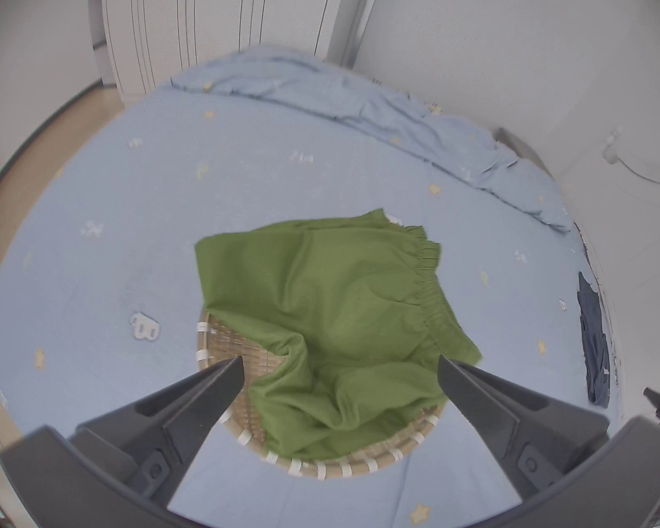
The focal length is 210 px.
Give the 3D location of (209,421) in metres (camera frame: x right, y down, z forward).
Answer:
(-0.045, 0.058, 0.063)

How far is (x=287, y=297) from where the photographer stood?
0.222 metres

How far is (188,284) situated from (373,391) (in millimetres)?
267

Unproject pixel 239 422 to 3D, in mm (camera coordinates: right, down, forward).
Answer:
(-78, 134, 150)

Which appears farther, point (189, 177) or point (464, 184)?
point (464, 184)

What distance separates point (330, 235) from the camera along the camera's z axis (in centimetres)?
23.2

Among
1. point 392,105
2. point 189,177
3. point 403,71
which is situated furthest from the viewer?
point 403,71

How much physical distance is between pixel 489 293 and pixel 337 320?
1.144ft

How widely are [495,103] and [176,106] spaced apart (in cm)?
177.1

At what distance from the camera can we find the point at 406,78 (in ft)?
3.504

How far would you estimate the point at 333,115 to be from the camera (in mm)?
511

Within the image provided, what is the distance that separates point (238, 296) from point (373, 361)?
15.7 centimetres

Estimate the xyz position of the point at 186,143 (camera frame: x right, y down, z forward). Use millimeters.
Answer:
(-324, -264, 385)

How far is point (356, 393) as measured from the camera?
185 mm

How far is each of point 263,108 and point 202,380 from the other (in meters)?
0.650

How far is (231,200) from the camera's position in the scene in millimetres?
342

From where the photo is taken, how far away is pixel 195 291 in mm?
266

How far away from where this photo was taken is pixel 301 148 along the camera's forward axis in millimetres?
439

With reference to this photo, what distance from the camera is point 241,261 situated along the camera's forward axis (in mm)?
192

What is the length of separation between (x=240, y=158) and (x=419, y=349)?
0.453 metres

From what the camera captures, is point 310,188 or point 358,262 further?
point 310,188

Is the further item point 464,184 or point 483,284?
point 464,184

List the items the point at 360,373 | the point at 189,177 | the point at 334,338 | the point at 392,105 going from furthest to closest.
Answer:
1. the point at 392,105
2. the point at 189,177
3. the point at 334,338
4. the point at 360,373
